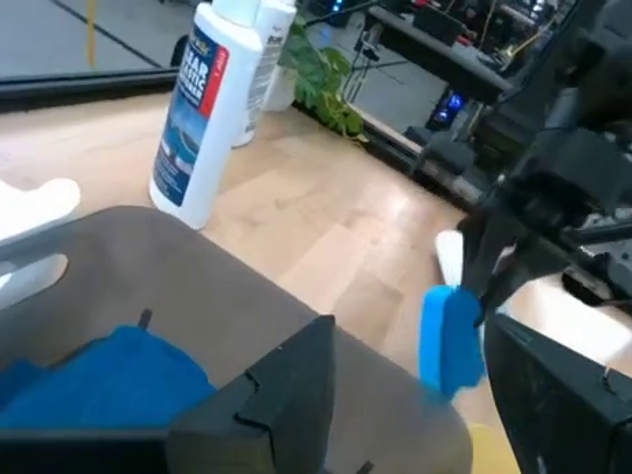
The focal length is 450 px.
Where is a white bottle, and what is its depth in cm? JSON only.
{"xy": [225, 47], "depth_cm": 27.1}
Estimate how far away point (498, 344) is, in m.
0.10
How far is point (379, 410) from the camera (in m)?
0.21
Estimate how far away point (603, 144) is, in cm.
25.9
